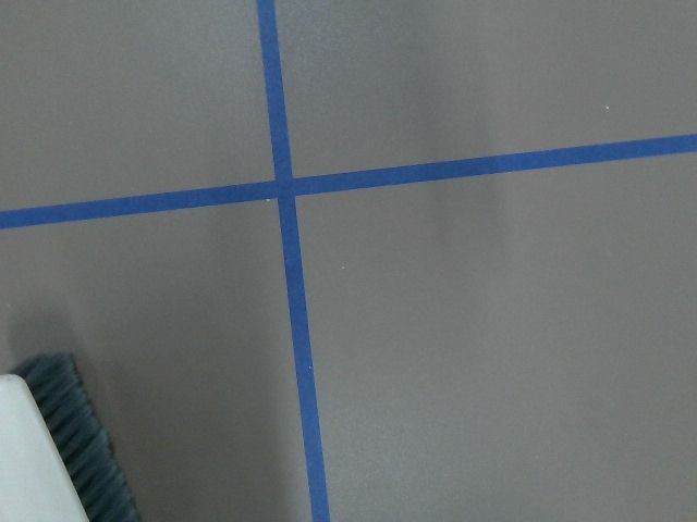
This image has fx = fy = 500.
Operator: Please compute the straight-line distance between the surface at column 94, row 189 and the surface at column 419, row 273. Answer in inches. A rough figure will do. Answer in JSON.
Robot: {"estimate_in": 8}
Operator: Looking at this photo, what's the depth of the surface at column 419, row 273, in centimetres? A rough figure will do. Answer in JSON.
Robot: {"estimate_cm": 29}
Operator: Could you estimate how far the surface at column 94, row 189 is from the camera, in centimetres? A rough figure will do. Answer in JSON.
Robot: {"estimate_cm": 28}
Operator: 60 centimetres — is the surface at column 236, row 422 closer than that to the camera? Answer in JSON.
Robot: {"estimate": true}
